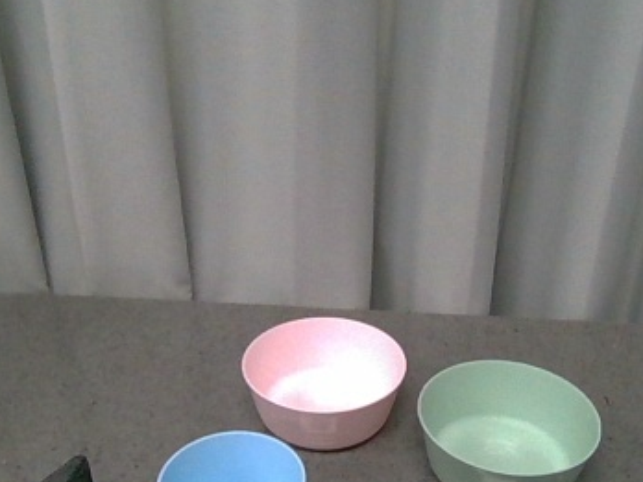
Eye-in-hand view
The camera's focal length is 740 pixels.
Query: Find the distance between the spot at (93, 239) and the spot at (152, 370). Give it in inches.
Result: 5.9 inches
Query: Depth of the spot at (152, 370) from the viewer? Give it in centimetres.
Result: 60.2 centimetres
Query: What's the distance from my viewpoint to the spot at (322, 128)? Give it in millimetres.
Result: 617 millimetres
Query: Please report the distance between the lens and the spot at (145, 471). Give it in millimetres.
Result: 493 millimetres
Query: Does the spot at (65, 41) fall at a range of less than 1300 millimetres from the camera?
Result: Yep
